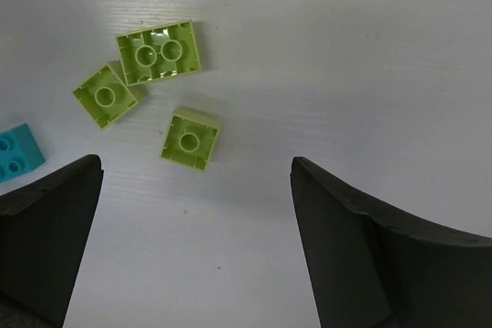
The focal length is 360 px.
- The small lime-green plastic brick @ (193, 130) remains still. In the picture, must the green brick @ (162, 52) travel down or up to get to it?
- Down
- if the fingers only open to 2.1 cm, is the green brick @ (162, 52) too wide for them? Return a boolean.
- True
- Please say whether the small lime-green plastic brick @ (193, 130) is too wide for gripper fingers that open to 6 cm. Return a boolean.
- False
